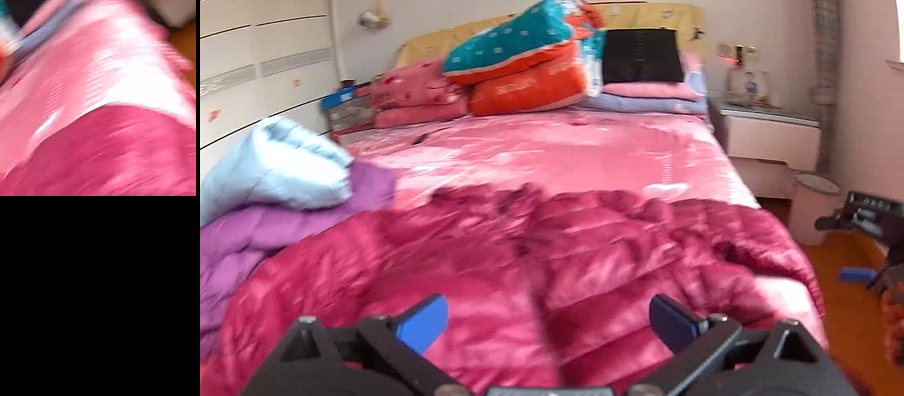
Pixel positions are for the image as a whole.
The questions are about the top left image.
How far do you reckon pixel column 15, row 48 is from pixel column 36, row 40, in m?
0.109 m
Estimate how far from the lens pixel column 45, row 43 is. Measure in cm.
99.0 cm
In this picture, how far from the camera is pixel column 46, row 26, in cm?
102.1 cm
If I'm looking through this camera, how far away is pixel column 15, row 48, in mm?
964 mm
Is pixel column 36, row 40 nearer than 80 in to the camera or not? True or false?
true
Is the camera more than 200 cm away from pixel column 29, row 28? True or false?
false
